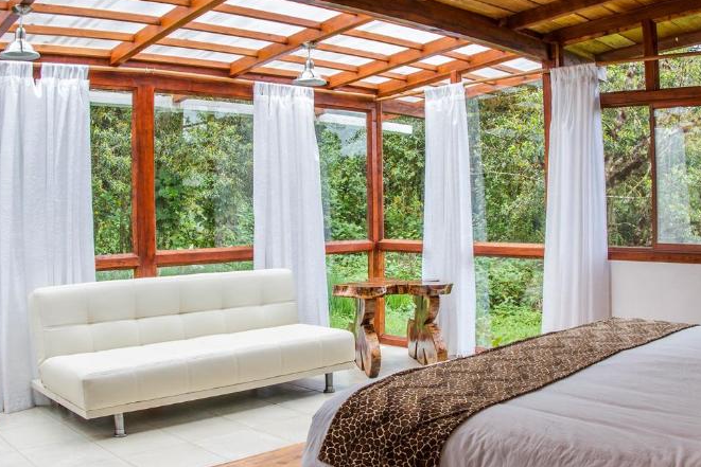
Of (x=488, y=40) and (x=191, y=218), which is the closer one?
(x=488, y=40)

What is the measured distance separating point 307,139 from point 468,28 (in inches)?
74.3

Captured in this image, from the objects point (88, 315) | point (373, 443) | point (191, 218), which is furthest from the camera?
point (191, 218)

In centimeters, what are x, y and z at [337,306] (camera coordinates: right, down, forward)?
(-11, 66, 683)

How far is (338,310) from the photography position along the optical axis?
269 inches

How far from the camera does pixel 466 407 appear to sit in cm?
246

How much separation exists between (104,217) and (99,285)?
0.74 metres

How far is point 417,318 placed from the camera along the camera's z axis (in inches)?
235

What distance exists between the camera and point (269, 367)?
4.95 meters

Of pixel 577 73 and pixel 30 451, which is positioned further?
pixel 577 73

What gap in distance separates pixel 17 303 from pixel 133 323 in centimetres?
75

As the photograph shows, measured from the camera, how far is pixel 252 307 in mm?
5699

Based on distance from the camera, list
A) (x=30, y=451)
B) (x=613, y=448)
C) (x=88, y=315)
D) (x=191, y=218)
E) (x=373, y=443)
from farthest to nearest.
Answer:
(x=191, y=218), (x=88, y=315), (x=30, y=451), (x=373, y=443), (x=613, y=448)

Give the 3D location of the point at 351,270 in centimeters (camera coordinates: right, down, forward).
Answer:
(1, 35, 715)

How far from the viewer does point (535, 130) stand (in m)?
6.07

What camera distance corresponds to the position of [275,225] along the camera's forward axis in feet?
20.3

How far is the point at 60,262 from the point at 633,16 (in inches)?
166

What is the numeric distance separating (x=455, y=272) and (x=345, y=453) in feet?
12.7

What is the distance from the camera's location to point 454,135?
6293mm

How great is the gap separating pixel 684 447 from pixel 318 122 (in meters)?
5.28

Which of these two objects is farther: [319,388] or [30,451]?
[319,388]

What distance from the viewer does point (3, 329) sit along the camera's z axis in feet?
16.4

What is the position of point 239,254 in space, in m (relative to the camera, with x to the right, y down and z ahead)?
(-0.91, 0.18, 6.28)
